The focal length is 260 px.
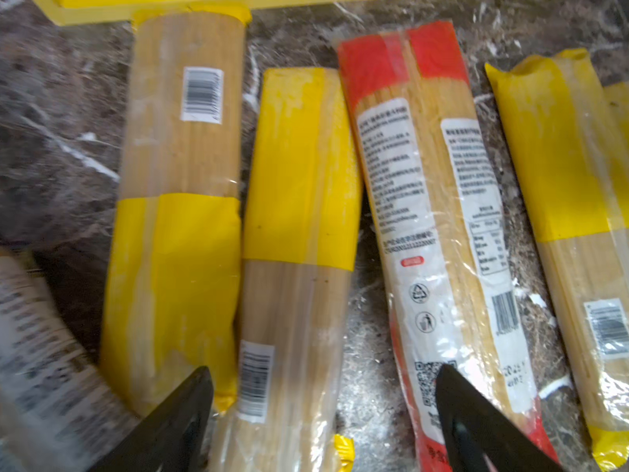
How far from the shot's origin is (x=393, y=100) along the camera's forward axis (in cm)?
16.4

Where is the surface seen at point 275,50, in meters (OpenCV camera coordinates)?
(-0.033, -0.149, 0.225)

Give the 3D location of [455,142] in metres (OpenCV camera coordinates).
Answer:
(0.088, -0.055, 0.161)

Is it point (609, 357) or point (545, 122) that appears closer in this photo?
point (609, 357)

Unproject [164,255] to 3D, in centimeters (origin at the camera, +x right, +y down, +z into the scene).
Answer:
(-8.8, 1.0, 15.9)

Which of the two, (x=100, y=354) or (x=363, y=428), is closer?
(x=100, y=354)

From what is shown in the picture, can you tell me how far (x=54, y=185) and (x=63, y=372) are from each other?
0.411ft

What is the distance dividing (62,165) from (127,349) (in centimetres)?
13.6

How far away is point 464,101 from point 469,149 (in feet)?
0.110

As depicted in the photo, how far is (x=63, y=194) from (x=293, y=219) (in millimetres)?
164

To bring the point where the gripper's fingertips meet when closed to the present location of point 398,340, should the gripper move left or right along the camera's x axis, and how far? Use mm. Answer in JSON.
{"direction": "right", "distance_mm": 47}

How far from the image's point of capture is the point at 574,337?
196mm

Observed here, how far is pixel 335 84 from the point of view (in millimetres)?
191

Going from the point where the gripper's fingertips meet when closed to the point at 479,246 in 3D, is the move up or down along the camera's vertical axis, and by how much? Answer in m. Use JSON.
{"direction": "up", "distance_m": 0.042}

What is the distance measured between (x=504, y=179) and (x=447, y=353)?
16.7 centimetres

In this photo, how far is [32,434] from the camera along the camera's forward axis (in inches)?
4.85

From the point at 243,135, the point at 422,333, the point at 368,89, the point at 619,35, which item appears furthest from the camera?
the point at 619,35

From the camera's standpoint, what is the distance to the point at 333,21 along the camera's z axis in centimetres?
23.6

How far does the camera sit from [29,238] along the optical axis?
0.184 m

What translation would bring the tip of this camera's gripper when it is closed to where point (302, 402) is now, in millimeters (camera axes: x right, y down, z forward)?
(-10, 39, 53)

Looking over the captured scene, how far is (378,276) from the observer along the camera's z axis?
20.3 centimetres

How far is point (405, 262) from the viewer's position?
154mm

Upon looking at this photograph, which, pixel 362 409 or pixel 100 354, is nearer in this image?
pixel 100 354

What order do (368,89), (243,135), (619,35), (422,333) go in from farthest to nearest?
(619,35) → (243,135) → (368,89) → (422,333)

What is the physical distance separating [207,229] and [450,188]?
0.149 metres

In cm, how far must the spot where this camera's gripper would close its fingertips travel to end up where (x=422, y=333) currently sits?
7.7

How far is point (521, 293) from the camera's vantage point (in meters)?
0.213
